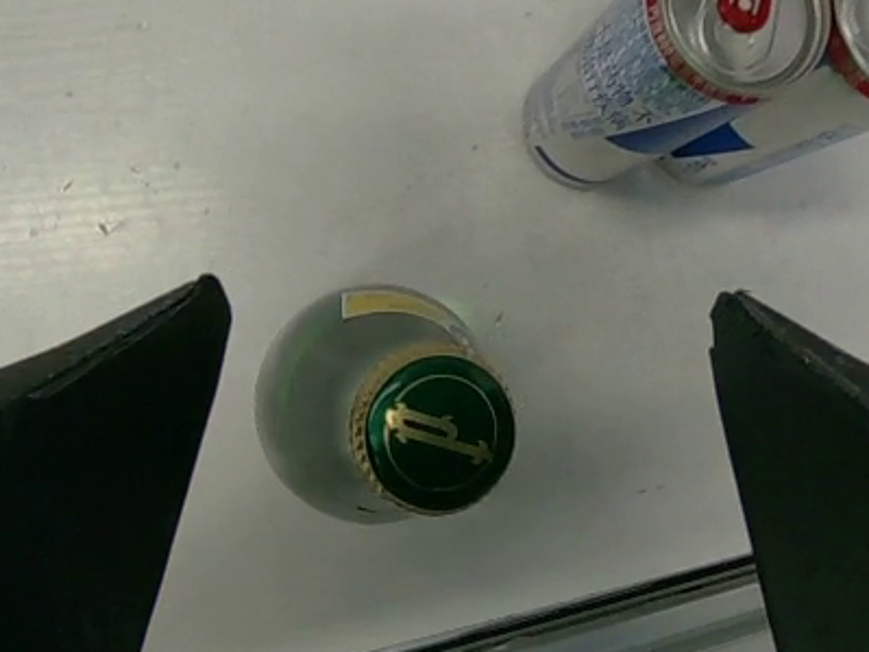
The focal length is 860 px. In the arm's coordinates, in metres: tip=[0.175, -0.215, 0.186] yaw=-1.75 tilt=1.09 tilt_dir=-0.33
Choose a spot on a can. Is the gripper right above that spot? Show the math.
Can: pixel (717, 25)
Spot straight below the gripper: (350, 340)
Error right in the picture ≈ 0.079 m
Error up in the picture ≈ 0.080 m
Picture right, in the arm's axes = (cos(yaw), sin(yaw)) = (cos(-1.75), sin(-1.75)) = (-0.178, -0.984)
Picture up, in the arm's axes = (-sin(yaw), cos(yaw)) = (0.984, -0.178)
Move = error right × picture right + error up × picture up = 0.079 × (-0.178, -0.984) + 0.080 × (0.984, -0.178) = (0.065, -0.092) m
Target = tip + move = (0.175, -0.215) + (0.065, -0.092) = (0.240, -0.307) m
Distance to move = √(0.065² + (-0.092)²) = 0.113 m
Lined up (within 0.02 m)? 0.113 ≥ 0.02, so no
